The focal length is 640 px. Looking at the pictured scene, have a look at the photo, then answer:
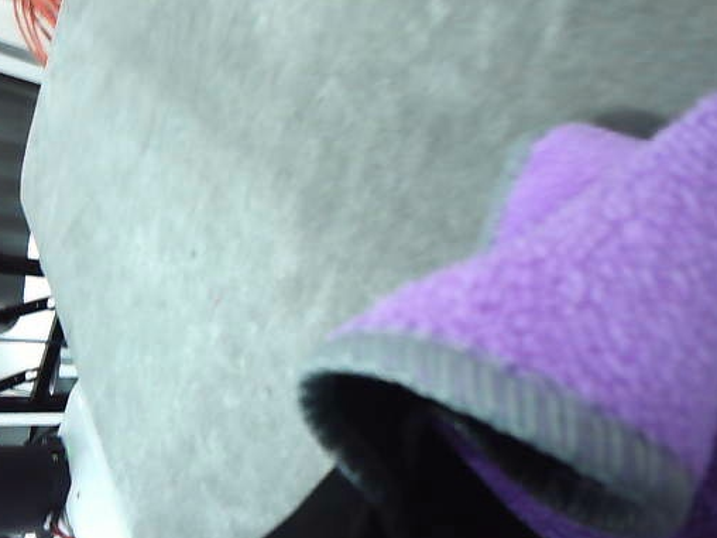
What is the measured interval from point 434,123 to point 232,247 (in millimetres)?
139

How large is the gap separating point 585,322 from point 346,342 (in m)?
0.028

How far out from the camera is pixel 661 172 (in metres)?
0.091

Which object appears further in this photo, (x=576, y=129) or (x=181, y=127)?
(x=181, y=127)

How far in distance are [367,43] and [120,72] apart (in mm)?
311

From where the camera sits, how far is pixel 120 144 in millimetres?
467

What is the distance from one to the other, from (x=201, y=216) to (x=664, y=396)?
300 mm

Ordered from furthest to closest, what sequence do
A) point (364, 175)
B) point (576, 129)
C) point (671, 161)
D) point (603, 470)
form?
1. point (364, 175)
2. point (576, 129)
3. point (671, 161)
4. point (603, 470)

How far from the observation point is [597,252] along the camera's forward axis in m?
0.079

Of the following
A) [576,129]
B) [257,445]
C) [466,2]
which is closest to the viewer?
[576,129]

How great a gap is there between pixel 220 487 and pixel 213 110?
0.191m

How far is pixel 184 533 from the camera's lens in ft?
1.016

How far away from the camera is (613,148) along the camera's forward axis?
5.19 inches

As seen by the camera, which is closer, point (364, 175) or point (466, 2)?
point (466, 2)

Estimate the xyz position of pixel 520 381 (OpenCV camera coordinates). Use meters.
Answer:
(0.017, 0.012, 0.067)

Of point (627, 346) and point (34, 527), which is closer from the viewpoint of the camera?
point (627, 346)

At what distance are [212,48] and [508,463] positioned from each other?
0.321 metres

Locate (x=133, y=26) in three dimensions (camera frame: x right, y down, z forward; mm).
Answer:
(-162, -176, 482)

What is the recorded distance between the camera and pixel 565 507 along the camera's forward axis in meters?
0.089

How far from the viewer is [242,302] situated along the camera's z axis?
11.60 inches

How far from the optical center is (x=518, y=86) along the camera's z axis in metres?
0.179

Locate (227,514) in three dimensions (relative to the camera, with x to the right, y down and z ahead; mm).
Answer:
(-56, 106, 279)

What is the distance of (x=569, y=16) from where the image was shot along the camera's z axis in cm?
16.9
